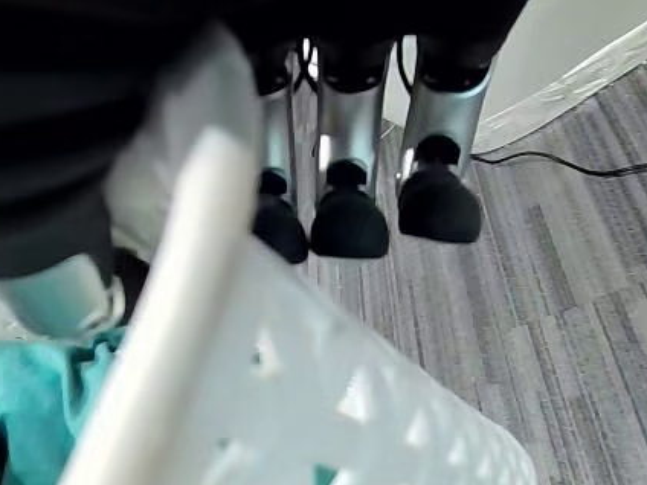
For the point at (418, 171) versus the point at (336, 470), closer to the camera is the point at (336, 470).
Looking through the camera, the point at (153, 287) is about six centimetres away.
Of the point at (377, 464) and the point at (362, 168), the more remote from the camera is the point at (362, 168).
